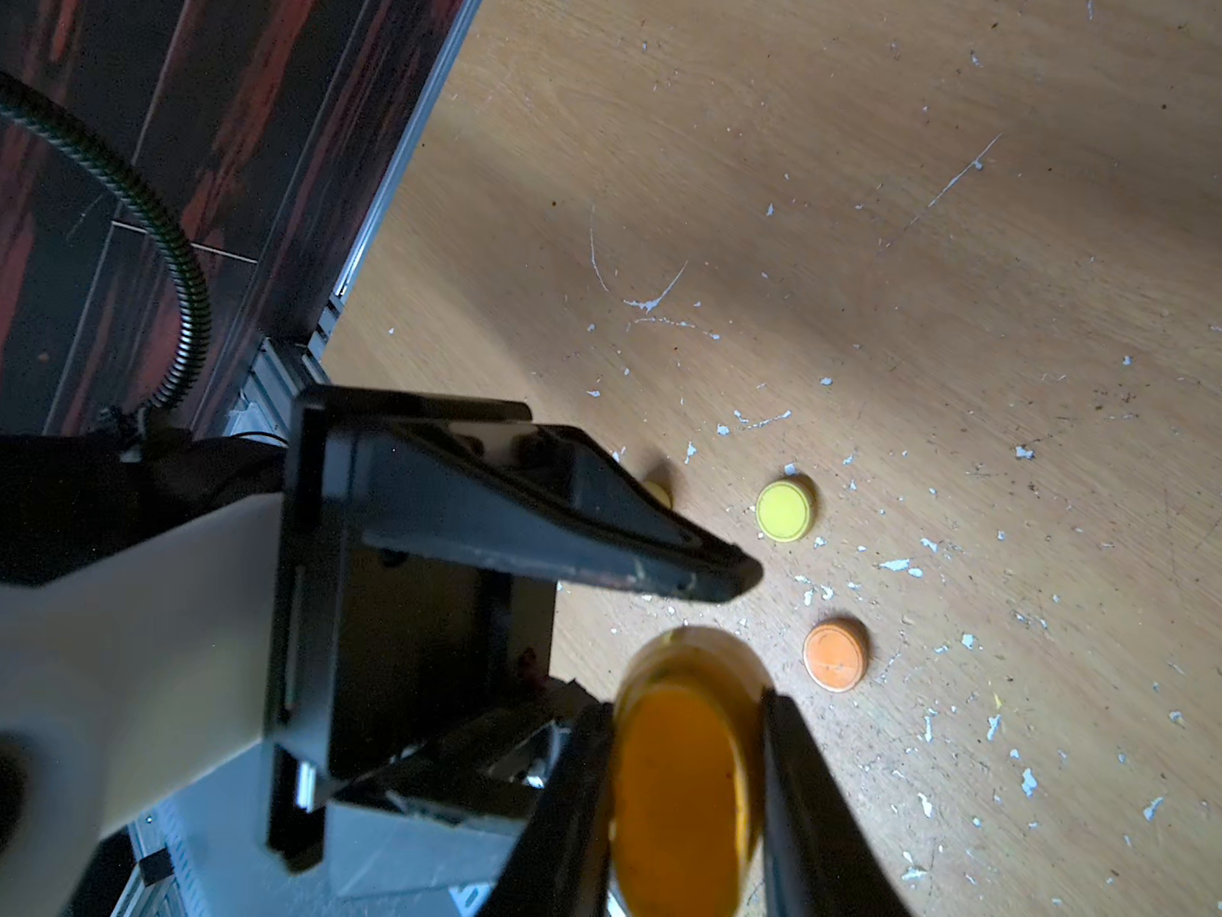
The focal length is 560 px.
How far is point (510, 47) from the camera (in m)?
0.474
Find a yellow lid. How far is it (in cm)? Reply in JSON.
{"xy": [786, 510], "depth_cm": 31.8}
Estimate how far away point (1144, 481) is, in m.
0.248
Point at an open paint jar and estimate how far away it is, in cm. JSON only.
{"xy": [681, 784], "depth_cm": 8.1}
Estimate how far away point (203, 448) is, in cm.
16.7
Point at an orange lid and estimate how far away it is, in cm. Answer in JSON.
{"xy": [835, 656], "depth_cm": 29.9}
